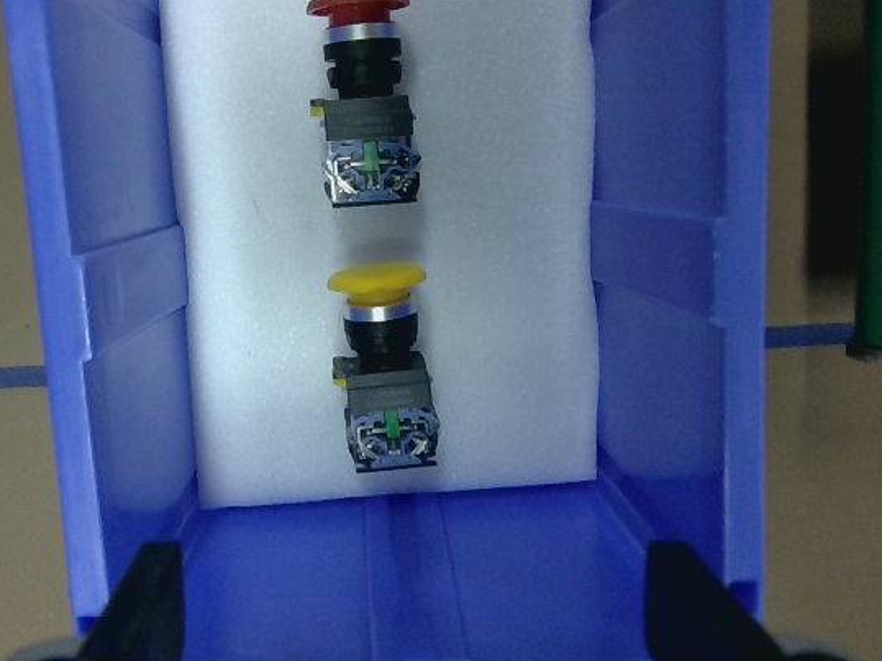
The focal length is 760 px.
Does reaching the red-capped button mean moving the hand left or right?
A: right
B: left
B
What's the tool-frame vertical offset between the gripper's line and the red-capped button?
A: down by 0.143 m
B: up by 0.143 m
B
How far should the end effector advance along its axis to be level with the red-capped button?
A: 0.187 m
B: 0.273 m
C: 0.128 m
C
